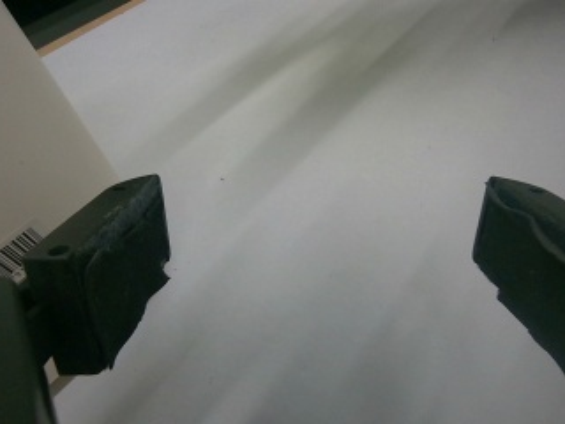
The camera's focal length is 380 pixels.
Estimate depth: the spot at column 408, row 269. In mm, please.
About 139 mm.

i need the depth for the spot at column 461, row 299
In mm, please.
About 128 mm.

How far is the spot at column 352, row 310 from me, looking through this camera? In mm, please.
About 133 mm.

What depth would a depth sensor at the camera report for the spot at column 36, row 126? In mm, please.
About 105 mm.

Depth estimate for the spot at column 233, row 361, please. In mm, please.
About 129 mm.

What's the distance to the spot at column 136, row 396 from the camera position? In mm, please.
About 128 mm.

From where this photo was taken, how far away is the spot at column 66, row 343? In mm, please.
About 69 mm.

